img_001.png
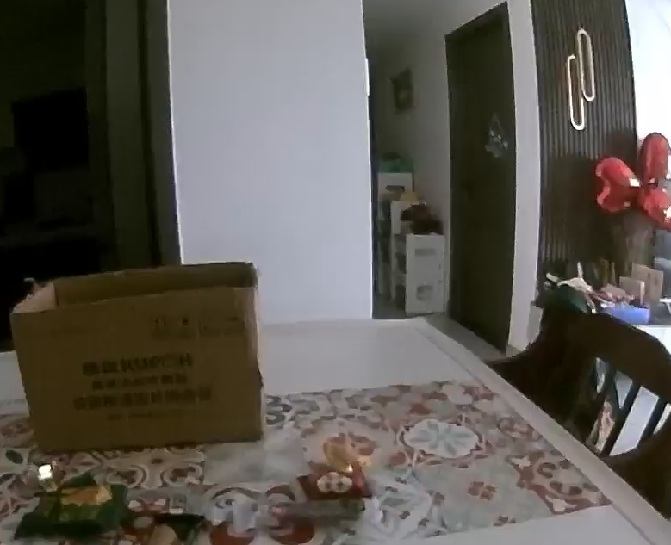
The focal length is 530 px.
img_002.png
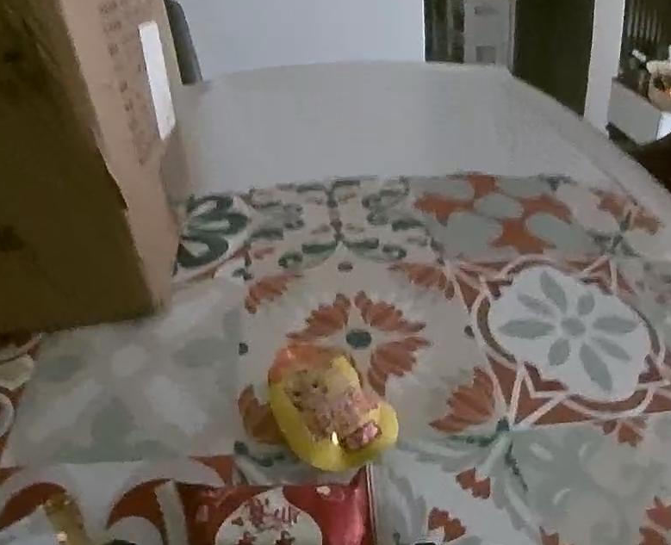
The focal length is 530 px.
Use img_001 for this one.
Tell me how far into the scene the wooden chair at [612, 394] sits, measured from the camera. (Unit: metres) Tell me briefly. It's 0.68 metres away.
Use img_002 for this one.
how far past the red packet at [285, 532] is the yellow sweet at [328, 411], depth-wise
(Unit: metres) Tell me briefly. The gap is 0.03 metres.
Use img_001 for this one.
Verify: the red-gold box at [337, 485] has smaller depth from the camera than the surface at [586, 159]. yes
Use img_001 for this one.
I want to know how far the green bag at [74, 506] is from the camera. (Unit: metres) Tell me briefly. Close to 0.33 metres.
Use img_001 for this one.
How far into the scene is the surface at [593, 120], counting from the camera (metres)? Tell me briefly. It's roughly 2.56 metres from the lens.
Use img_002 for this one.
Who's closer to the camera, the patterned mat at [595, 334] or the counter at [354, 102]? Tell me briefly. The patterned mat is nearer the lens.
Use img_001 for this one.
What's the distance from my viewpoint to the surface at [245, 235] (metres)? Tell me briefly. 1.61 metres, roughly.
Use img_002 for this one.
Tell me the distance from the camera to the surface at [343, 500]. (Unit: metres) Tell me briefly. Around 0.13 metres.
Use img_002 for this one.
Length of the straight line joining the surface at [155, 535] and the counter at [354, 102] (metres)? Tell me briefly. Estimated: 0.38 metres.
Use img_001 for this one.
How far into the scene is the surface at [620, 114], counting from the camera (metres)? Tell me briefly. Around 2.58 metres.
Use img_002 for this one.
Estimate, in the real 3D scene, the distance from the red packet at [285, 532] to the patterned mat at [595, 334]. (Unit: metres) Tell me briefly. Roughly 0.15 metres in a straight line.
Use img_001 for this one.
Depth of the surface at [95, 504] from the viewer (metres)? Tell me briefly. Depth: 0.33 metres.
